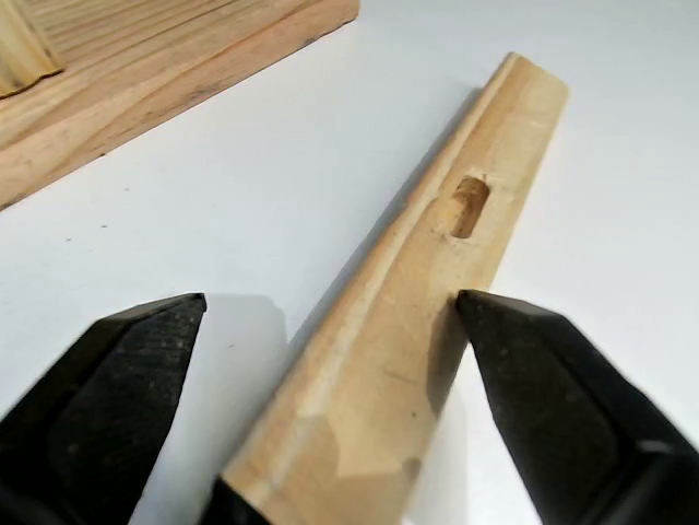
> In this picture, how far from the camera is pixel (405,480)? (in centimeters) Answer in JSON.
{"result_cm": 7.8}
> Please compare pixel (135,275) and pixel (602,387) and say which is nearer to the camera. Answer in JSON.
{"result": "pixel (602,387)"}
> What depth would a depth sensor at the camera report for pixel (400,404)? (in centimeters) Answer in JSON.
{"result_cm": 8.5}
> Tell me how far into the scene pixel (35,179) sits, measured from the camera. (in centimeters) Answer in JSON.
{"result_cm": 13.7}
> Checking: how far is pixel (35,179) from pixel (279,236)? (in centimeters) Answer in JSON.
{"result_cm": 10.6}
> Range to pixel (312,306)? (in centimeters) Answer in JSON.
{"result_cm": 11.9}
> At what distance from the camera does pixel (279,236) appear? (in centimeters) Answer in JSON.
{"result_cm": 13.3}
